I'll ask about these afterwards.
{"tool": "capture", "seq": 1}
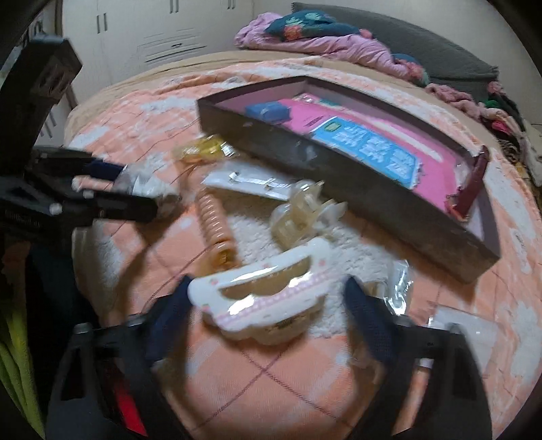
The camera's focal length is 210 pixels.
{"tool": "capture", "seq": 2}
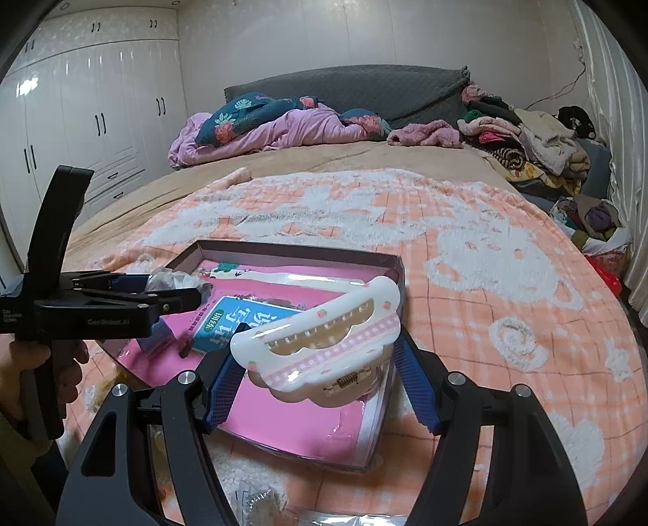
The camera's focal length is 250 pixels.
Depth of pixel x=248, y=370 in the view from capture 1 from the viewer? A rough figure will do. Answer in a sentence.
It's 3 inches away.
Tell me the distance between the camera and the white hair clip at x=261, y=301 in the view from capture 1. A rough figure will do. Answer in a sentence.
It's 4 inches away.
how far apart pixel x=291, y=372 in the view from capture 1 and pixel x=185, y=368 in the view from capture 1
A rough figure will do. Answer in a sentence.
It's about 2 inches.
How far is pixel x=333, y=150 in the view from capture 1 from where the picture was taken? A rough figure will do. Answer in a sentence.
It's 5 inches away.
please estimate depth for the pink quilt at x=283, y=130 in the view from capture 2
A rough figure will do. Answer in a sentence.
I'd estimate 52 inches.
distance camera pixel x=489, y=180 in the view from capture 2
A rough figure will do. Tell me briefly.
Estimated at 25 inches.
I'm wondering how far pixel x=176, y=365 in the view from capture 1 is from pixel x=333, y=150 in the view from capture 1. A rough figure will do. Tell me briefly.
Approximately 6 inches.
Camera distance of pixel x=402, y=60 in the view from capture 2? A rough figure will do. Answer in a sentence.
I'd estimate 57 inches.
